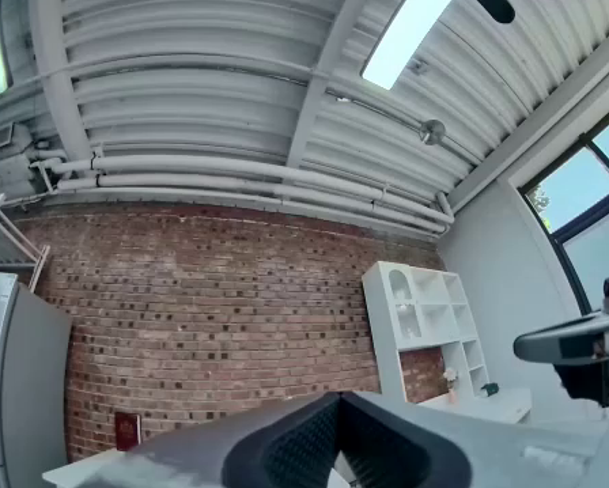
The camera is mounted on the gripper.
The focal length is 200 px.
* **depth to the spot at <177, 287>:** 1.27 meters
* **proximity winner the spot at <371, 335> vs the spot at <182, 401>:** the spot at <182, 401>
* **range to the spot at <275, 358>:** 1.15 meters
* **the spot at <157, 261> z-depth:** 1.34 meters
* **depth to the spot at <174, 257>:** 1.39 meters
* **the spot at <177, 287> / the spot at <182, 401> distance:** 0.71 meters
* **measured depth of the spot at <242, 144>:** 1.71 meters
